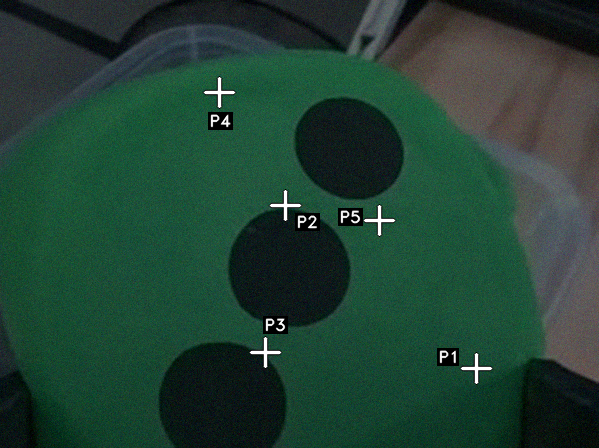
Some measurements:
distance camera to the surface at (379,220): 11 centimeters
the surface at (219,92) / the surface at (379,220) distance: 3 centimeters
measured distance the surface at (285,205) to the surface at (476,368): 4 centimeters
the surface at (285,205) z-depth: 11 centimeters
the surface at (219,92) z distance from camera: 11 centimeters
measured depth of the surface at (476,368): 11 centimeters
